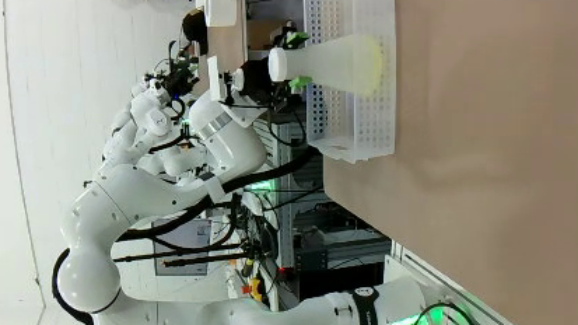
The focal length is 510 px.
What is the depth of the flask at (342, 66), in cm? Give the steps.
True size: about 17.6 cm
Endpoints: (269, 66), (384, 66)
Size in the image = 384 - 269 = 115 px
Distance = focal length * true size / size in the image = 510 * 17.6 / 115 = 78.1 cm
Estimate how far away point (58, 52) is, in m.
4.311
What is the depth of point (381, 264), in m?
2.685
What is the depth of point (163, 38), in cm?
447.0
